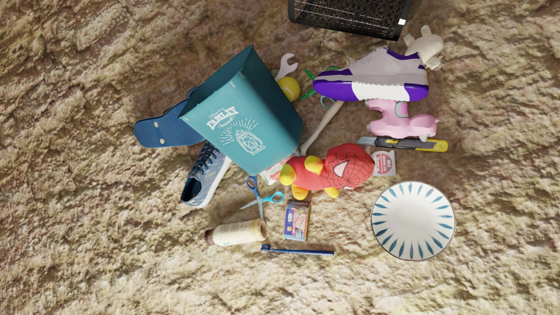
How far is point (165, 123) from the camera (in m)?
1.06
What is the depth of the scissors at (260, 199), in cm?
104.4
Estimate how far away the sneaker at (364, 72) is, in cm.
87.2
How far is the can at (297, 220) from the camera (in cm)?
99.1
